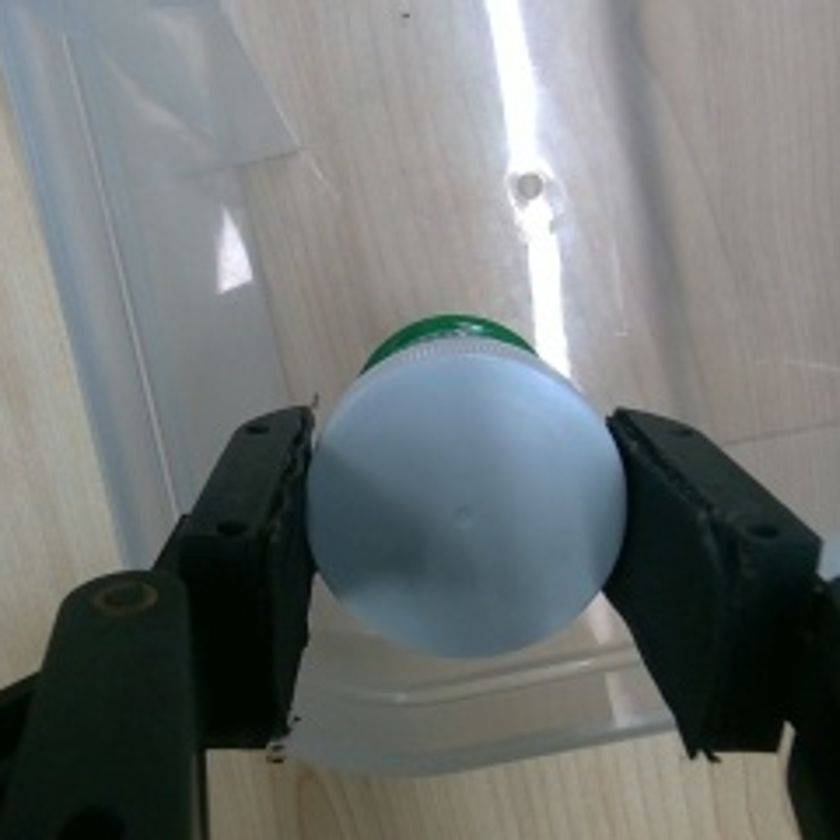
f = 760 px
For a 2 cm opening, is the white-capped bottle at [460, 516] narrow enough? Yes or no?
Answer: No.
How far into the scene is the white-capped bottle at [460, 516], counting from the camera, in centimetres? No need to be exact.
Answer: Around 9 cm.
